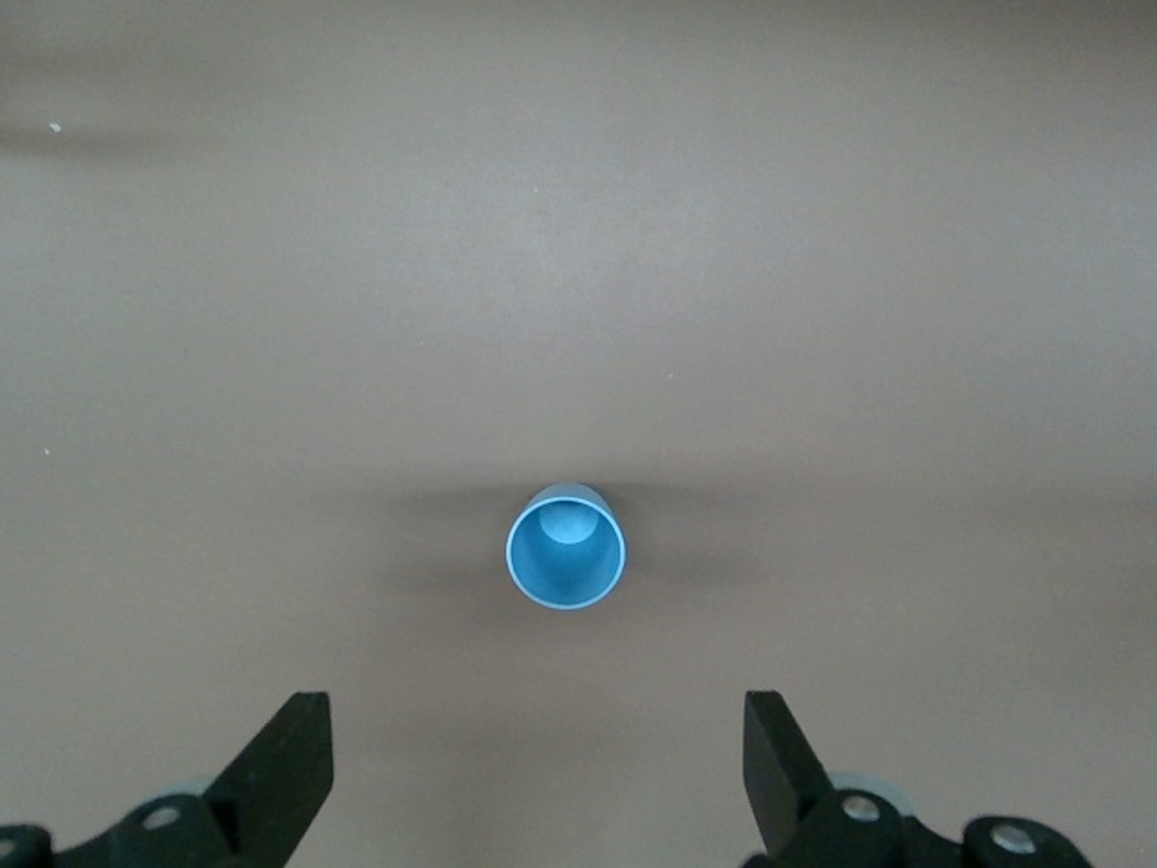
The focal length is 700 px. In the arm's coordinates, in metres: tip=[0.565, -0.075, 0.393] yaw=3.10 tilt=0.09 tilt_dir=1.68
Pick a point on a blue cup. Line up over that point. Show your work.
Blue cup: pixel (564, 543)
Spot straight below the gripper: (564, 433)
Error right in the image ≈ -0.002 m
Error up in the image ≈ -0.089 m
Image right, in the arm's axes = (cos(yaw), sin(yaw)) = (cos(3.10), sin(3.10)) = (-0.999, 0.042)
Image up, in the arm's axes = (-sin(yaw), cos(yaw)) = (-0.042, -0.999)
Move = error right · image right + error up · image up = -0.002 · (-0.999, 0.042) + (-0.089) · (-0.042, -0.999) = (0.006, 0.089) m
Goal = tip + move = (0.565, -0.075) + (0.006, 0.089) = (0.571, 0.014) m
Distance to move = √(0.006² + 0.089²) = 0.089 m
Lined up before the move (within 0.02 m)? 0.089 ≥ 0.02, so no
